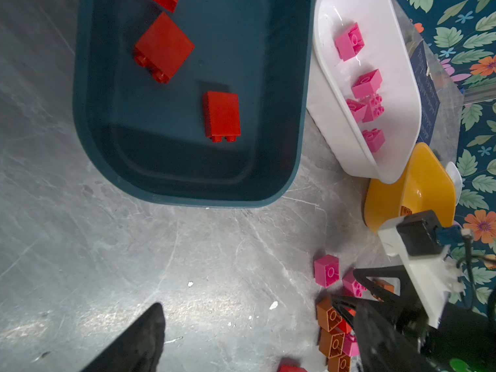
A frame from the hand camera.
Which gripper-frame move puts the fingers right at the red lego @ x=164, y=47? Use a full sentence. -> Relative to the gripper's fingertips, the red lego @ x=164, y=47 is positioned 8.3 cm left, 10.4 cm up and 14.7 cm forward.
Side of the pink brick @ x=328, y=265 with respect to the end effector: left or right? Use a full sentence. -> In the photo, the pink brick @ x=328, y=265 is found to the right of the gripper.
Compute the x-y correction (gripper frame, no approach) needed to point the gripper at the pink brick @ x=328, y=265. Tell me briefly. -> Shift 8.6 cm right and 13.8 cm down.
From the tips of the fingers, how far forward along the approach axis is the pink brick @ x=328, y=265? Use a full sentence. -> Projected onto the approach axis, the distance from the fingertips to the pink brick @ x=328, y=265 comes to 16.5 cm.
